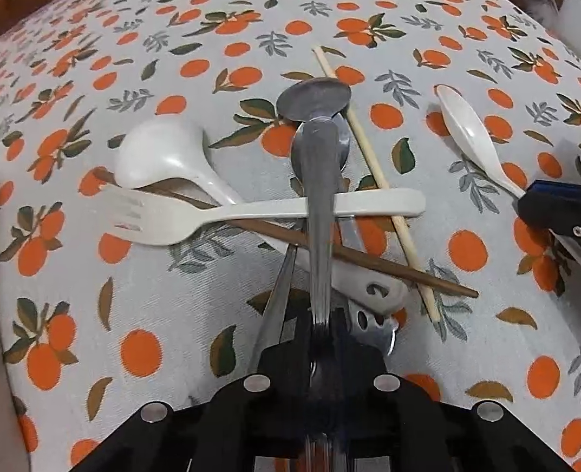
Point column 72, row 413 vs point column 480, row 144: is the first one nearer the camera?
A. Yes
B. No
A

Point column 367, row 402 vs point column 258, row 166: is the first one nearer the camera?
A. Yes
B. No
A

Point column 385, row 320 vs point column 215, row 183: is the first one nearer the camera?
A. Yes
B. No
A

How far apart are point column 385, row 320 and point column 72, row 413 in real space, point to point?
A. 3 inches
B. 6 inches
B

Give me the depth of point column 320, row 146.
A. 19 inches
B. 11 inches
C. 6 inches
C

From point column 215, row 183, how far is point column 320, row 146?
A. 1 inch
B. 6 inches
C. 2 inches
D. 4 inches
C

